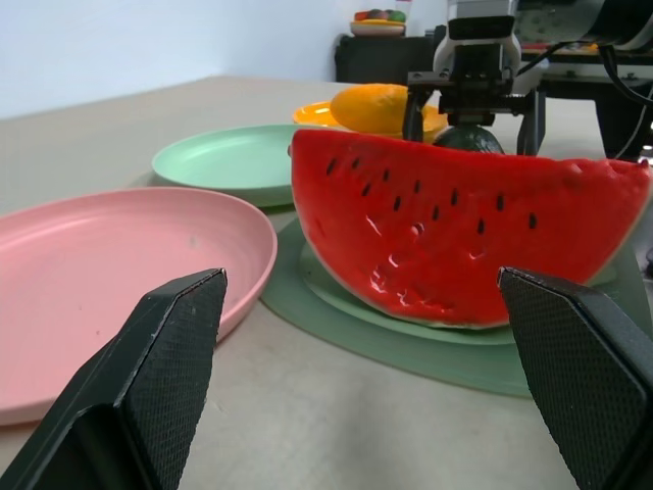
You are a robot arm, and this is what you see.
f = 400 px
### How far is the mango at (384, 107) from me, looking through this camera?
~41.9 cm.

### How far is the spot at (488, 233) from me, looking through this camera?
~15.9 cm.

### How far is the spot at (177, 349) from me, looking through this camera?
~7.3 cm.

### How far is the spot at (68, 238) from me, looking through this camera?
~26.6 cm.

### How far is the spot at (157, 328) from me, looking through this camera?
~6.8 cm.

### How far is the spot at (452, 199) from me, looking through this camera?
~16.8 cm.

